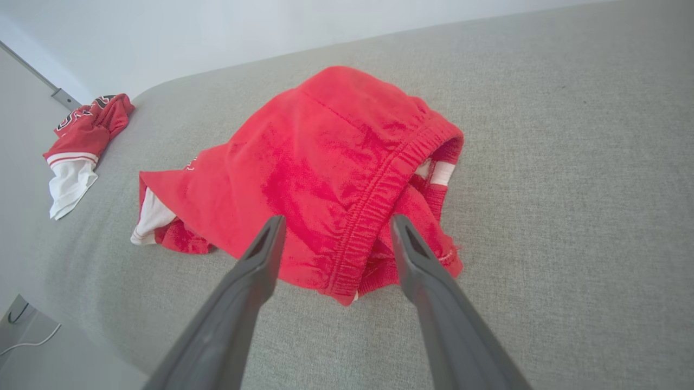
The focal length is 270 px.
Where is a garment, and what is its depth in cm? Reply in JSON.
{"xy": [338, 158], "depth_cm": 14.8}
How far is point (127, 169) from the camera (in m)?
0.373
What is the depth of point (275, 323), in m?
0.196
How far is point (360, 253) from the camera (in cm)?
14.4
